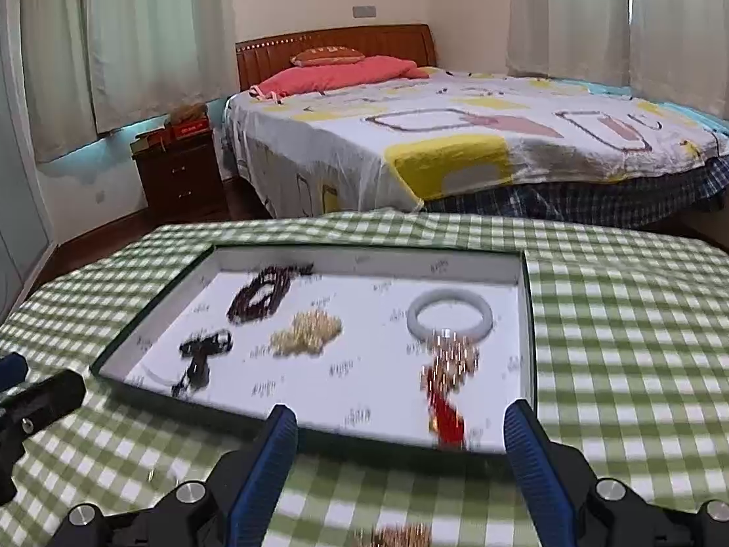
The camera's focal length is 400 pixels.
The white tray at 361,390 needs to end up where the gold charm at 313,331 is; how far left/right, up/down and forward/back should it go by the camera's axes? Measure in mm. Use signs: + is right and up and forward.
-40, 39, 34
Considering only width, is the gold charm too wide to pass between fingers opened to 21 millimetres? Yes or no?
yes
